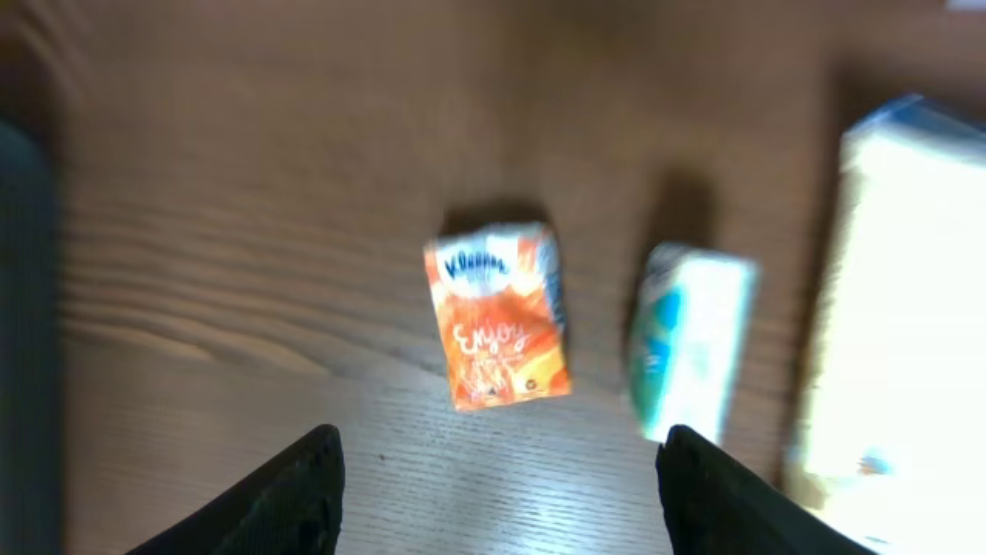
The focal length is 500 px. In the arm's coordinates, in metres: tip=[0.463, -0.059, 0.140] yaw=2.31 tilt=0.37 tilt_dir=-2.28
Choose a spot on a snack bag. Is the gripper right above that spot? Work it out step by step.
Snack bag: pixel (490, 267)
Going straight down, the gripper lands at: (507, 335)
Offset right in the picture ≈ -0.007 m
Offset up in the picture ≈ 0.028 m
Picture right, in the arm's axes = (cos(yaw), sin(yaw)) = (cos(2.31), sin(2.31)) = (-0.674, 0.739)
Picture up, in the arm's axes = (-sin(yaw), cos(yaw)) = (-0.739, -0.674)
Move = offset right × picture right + offset up × picture up = -0.007 × (-0.674, 0.739) + 0.028 × (-0.739, -0.674) = (-0.016, -0.024) m
Target = tip + move = (0.463, -0.059) + (-0.016, -0.024) = (0.447, -0.083) m
Distance to move = √((-0.016)² + (-0.024)²) = 0.029 m
Lined up (within 0.02 m)? 0.029 ≥ 0.02, so no
